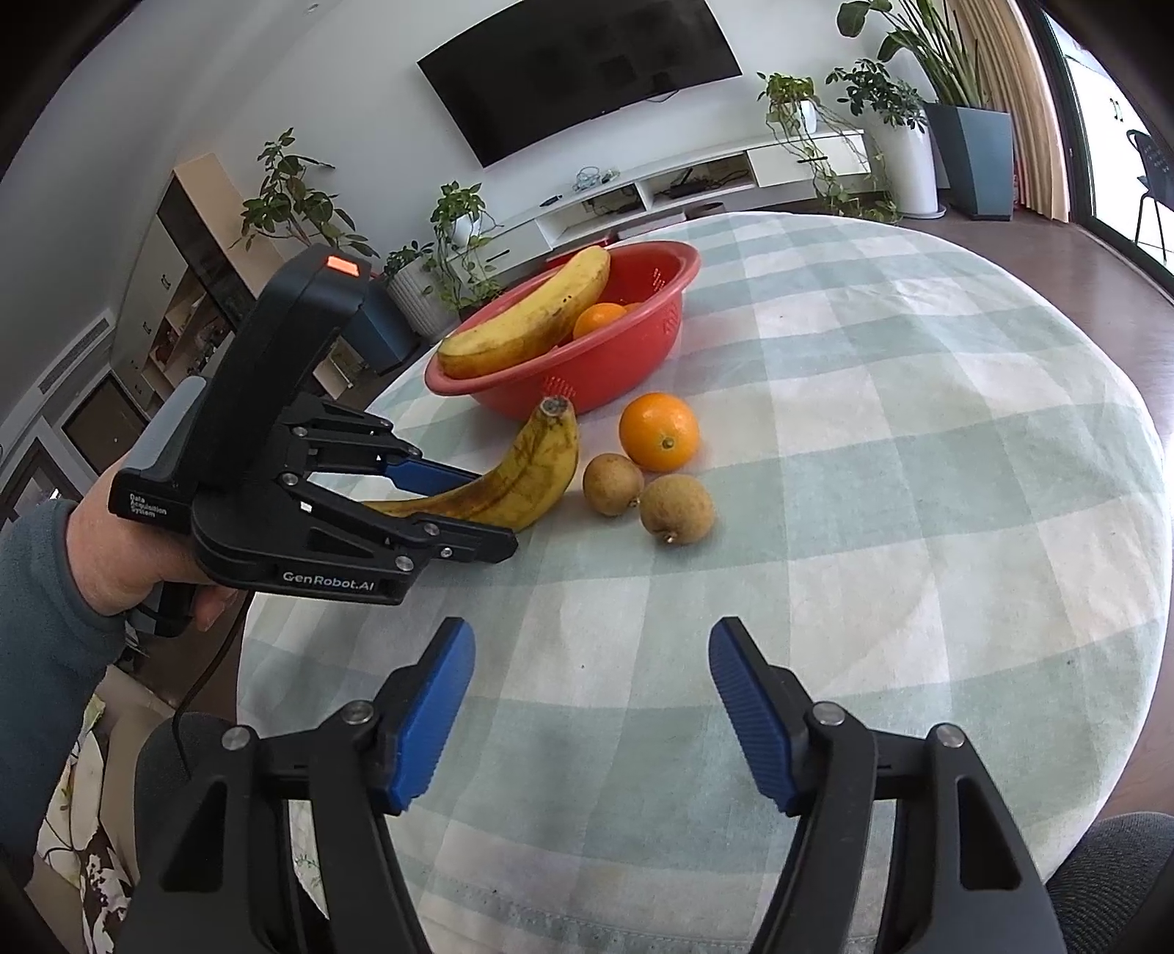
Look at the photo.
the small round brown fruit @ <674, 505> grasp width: 2.8 cm.
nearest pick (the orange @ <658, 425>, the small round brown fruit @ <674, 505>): The small round brown fruit.
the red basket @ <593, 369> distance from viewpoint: 22.7 cm.
